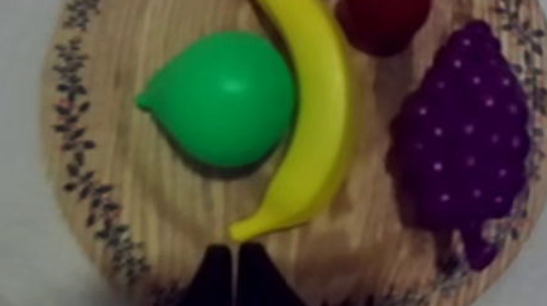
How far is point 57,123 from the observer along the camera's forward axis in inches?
11.21

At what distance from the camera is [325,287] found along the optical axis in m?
0.272

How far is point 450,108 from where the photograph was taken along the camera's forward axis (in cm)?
24.2

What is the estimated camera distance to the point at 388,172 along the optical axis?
0.282 m

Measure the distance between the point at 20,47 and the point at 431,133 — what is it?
0.272m

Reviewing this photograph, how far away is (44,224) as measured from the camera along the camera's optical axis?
286 mm

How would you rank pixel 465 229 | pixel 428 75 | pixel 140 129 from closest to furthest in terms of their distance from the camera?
pixel 465 229 → pixel 428 75 → pixel 140 129

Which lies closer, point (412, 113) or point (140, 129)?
point (412, 113)

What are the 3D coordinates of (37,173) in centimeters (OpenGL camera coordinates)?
(-15.3, -1.3, -29.1)

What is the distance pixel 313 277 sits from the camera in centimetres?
27.4

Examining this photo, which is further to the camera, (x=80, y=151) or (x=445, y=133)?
(x=80, y=151)

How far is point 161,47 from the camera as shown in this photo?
0.298m

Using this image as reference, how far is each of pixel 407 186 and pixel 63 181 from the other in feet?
0.667

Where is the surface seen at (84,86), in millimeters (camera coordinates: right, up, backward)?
(-118, 43, -289)

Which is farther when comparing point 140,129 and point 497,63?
point 140,129

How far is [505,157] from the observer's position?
0.749 ft

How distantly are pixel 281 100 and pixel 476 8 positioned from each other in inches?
5.83

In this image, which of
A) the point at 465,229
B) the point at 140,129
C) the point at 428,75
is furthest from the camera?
the point at 140,129

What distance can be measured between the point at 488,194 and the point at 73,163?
236 millimetres

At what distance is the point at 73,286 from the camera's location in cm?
28.0

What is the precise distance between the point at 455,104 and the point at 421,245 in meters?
0.085

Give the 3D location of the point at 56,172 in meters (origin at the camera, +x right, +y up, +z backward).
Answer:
(-0.133, -0.012, -0.280)

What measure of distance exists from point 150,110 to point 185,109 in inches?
2.55
